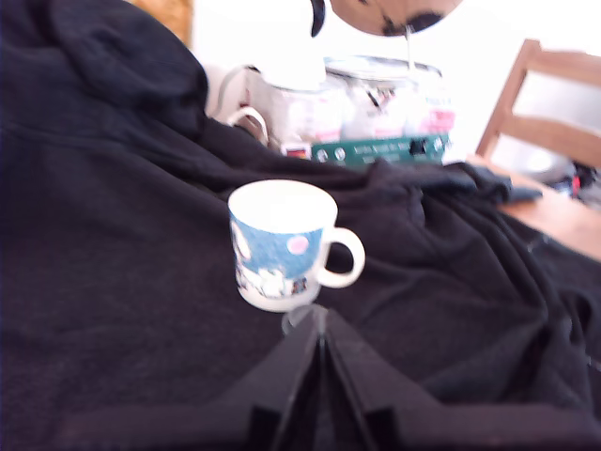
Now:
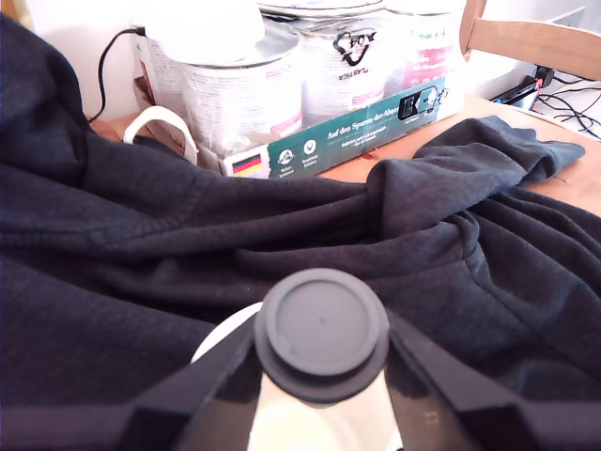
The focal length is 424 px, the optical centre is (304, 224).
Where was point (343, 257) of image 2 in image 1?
[335, 197]
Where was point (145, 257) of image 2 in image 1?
[221, 184]
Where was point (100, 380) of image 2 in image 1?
[184, 227]
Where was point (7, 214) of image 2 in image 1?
[155, 142]
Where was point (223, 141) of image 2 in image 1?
[284, 134]
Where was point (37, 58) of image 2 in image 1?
[192, 69]
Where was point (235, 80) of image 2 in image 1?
[299, 98]
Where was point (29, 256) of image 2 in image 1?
[160, 166]
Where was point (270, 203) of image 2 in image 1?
[304, 174]
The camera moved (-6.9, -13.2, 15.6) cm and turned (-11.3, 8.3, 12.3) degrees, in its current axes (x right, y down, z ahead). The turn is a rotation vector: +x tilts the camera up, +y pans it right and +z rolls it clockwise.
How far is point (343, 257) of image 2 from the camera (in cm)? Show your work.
Match in image 1: (335, 197)
Lens distortion: small
Without the rotation = (335, 197) rotated by (11.3, -8.3, -12.3) degrees = (258, 112)
Disparity in y = 112 - 257 = -145 px
Pixels from centre = 112 - 224 = -112 px
Depth = (focal length * move down - pixels from centre * move ahead) / disparity = (424 * (-13.2) - (-112) * 15.6) / (-145) = (-5596.8 - (-1747.2)) / (-145) = -3849.6 / (-145) = 26.5 cm
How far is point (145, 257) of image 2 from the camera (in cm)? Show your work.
Match in image 1: (221, 184)
Lens distortion: small
Without the rotation = (221, 184) rotated by (11.3, -8.3, -12.3) degrees = (134, 121)
Disparity in y = 121 - 257 = -136 px
Pixels from centre = 121 - 224 = -103 px
Depth = (focal length * move down - pixels from centre * move ahead) / disparity = (424 * (-13.2) - (-103) * 15.6) / (-136) = (-5596.8 - (-1606.8)) / (-136) = -3990 / (-136) = 29.3 cm
